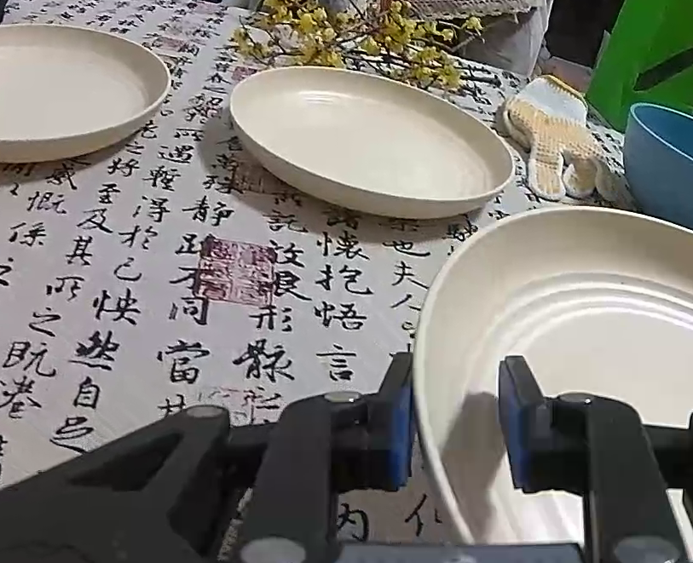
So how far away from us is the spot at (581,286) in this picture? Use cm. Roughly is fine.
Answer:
Maybe 21 cm.
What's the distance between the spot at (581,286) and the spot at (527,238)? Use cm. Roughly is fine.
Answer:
My estimate is 3 cm.
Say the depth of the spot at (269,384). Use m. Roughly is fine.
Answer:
Maybe 0.26 m.
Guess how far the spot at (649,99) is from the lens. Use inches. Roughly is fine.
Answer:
About 25 in.
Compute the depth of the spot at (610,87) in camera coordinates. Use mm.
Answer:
Roughly 671 mm from the viewpoint.
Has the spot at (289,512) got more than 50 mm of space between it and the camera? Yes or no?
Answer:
Yes
